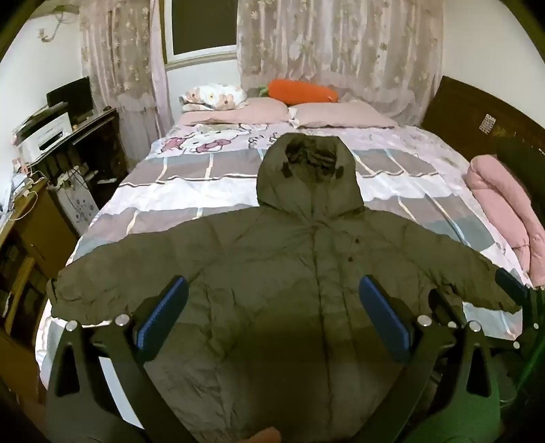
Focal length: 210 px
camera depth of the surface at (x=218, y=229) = 46.2 centimetres
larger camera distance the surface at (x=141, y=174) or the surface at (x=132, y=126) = the surface at (x=132, y=126)
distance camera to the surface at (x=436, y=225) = 50.5 centimetres
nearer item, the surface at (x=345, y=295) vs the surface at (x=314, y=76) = the surface at (x=345, y=295)
